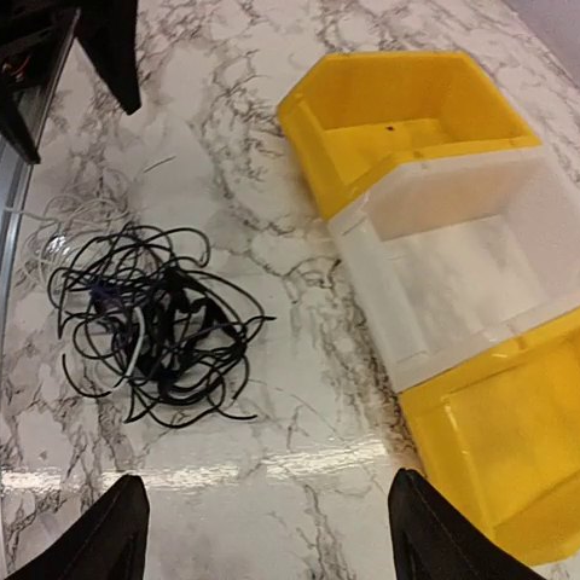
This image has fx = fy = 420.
To land the fingertips on the yellow bin @ (364, 115), translate the gripper 87 millimetres right, 75 millimetres up and 314 millimetres forward.
Projected onto the approach axis, the distance from the fingertips to the translucent white bin @ (468, 250) comes to 222 millimetres.
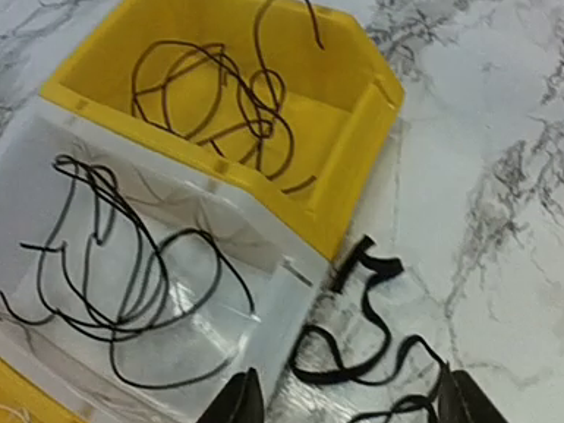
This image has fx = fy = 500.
Projected onto the approach axis, the distance from the fingertips to the yellow bin @ (342, 84) comes to 234 millimetres.
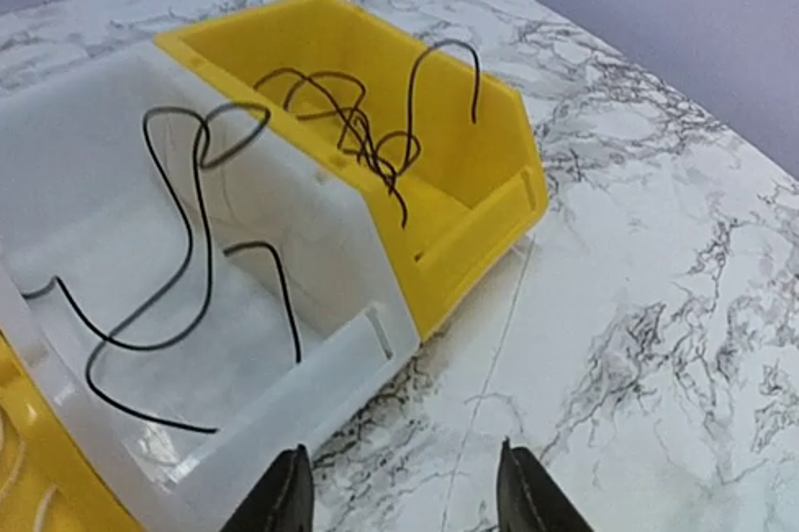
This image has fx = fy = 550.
Projected onto the approach axis, the distance from the fingertips to the yellow bin @ (464, 156) comes to 215 millimetres.
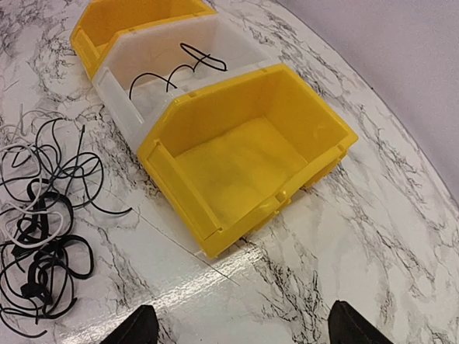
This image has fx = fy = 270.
Projected onto the approach axis, the distance from the fingertips to the translucent white bin @ (151, 50) comes to 255 millimetres.
